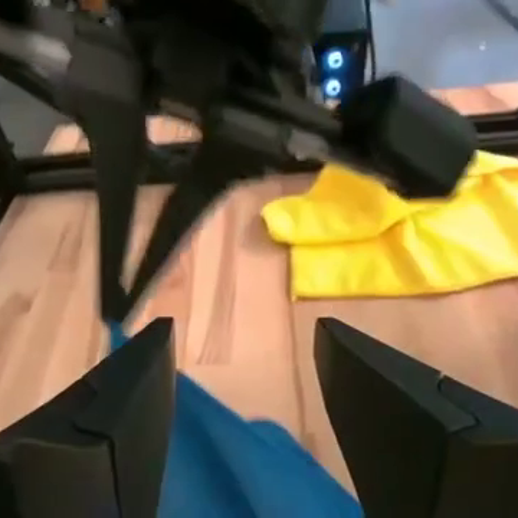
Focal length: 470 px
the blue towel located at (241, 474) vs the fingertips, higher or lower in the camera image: lower
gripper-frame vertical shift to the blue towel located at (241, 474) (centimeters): down: 20
